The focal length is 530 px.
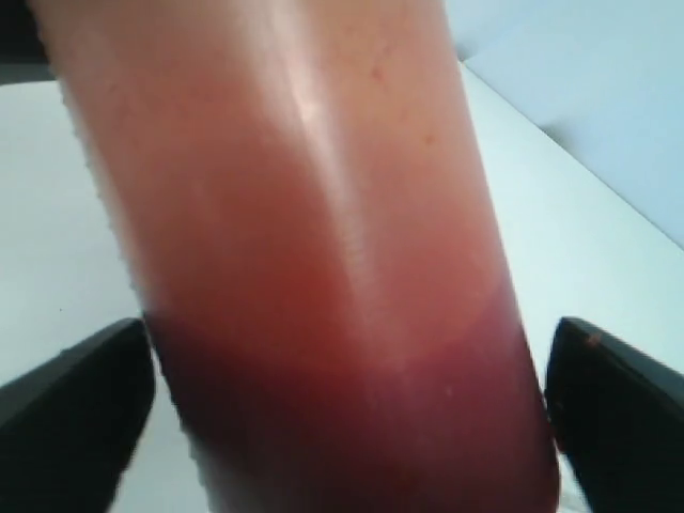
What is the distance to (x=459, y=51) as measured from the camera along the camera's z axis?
1.967 feet

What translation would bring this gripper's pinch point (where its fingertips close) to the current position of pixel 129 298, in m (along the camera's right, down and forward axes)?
(-0.124, 0.003, 0.187)

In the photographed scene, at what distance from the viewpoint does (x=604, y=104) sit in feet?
1.38

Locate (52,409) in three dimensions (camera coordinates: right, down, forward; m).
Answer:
(-0.041, 0.025, 0.075)

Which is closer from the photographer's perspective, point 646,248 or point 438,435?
point 438,435

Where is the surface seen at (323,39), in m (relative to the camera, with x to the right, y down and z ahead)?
(-0.002, -0.026, 0.072)

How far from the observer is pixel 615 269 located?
1.175 feet

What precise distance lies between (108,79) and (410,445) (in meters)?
0.07

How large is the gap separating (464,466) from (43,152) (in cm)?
42.4

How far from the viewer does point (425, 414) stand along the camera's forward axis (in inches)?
3.03

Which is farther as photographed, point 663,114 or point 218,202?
point 663,114

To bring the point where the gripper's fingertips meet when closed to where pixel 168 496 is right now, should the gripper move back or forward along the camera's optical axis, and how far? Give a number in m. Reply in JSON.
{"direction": "forward", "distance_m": 0.106}

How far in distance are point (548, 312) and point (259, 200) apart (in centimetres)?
29.1

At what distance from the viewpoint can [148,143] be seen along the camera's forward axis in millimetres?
76

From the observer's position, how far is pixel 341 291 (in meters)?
0.07

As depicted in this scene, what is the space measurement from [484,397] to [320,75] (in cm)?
5.4

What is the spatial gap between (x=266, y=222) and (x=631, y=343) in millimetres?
305

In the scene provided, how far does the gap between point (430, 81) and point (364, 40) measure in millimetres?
13

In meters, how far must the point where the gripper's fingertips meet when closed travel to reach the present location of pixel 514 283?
0.25

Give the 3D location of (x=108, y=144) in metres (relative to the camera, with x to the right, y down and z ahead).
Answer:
(-0.035, -0.014, 0.080)

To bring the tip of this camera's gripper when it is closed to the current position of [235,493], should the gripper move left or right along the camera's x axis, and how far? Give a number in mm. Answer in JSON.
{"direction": "left", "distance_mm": 19}

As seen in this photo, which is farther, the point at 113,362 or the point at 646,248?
the point at 646,248

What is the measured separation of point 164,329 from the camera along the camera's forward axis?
3.44 inches

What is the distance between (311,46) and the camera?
0.233ft

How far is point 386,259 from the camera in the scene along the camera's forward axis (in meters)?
0.07
